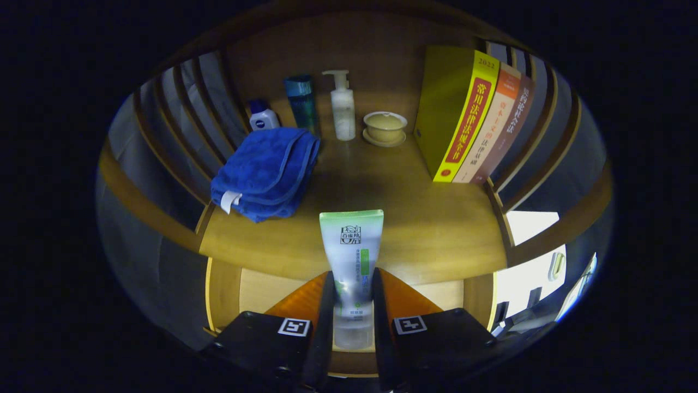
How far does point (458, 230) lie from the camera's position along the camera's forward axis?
0.239 m

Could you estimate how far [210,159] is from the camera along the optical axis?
252 millimetres

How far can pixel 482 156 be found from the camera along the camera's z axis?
0.719 feet

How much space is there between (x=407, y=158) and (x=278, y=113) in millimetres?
302

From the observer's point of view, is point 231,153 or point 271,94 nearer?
point 271,94

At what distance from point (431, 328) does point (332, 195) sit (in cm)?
25.8

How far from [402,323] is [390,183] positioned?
262mm

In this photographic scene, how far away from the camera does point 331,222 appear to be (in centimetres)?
10.7

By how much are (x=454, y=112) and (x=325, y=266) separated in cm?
29.1

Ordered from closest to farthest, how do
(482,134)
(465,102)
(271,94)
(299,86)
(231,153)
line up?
(465,102), (482,134), (299,86), (271,94), (231,153)

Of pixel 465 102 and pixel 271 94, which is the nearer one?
pixel 465 102

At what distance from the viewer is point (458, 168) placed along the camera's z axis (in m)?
0.254

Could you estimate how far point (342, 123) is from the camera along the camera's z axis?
32.3 centimetres

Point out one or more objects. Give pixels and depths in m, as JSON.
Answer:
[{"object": "blue canister", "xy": [301, 106], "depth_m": 0.273}, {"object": "pump bottle", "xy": [342, 106], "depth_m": 0.286}, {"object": "folded blue towel", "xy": [267, 172], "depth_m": 0.234}, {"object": "tube", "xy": [351, 262], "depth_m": 0.110}, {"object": "small bottle", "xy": [264, 117], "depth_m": 0.290}, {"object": "lidded cup", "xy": [385, 126], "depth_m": 0.295}]

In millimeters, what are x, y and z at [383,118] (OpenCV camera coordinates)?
(57, -187, 304)

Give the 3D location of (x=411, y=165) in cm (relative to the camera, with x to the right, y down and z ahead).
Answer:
(11.0, -8.4, 31.9)

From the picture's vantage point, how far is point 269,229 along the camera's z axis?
0.258m

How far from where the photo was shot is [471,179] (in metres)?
0.273
